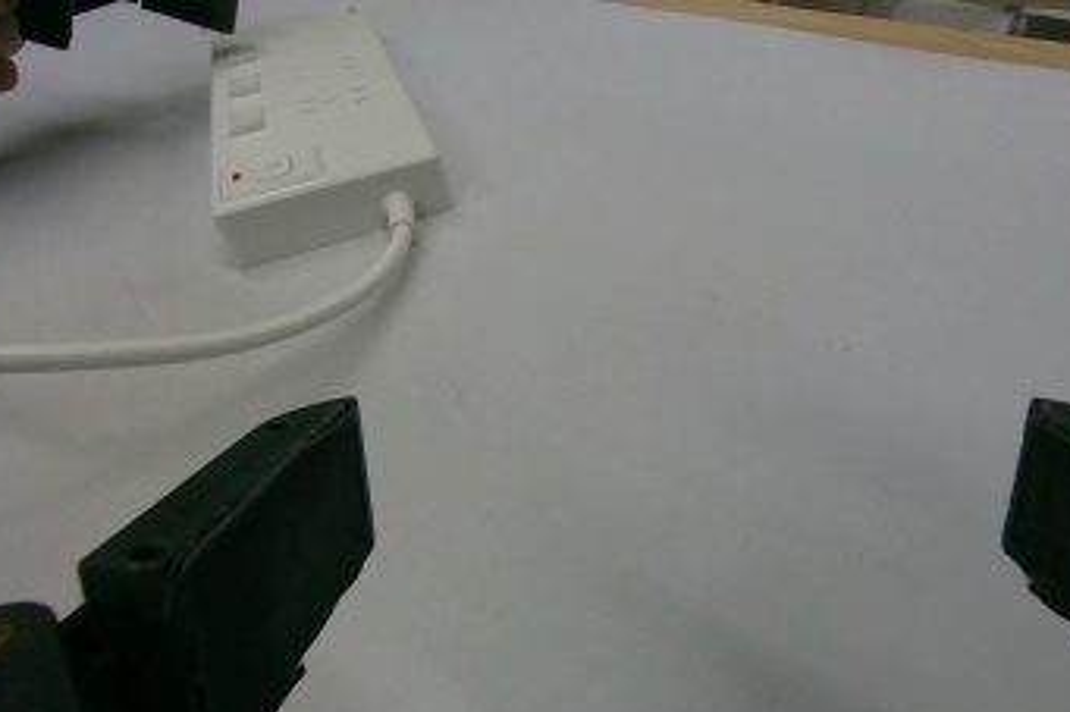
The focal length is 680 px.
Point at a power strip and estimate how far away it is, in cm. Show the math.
Position in the image: (321, 139)
Edges: (215, 158), (408, 103)
Size in pixels = sqrt((408 - 215)^2 + (158 - 103)^2) = 201 px
Physical size ≈ 8.1 cm
Distance from the camera = focal length * physical size / size in pixels = 680 * 8.1 / 201 = 27.4 cm
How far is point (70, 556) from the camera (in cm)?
17.5
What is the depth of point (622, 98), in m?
0.341
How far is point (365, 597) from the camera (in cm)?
16.1
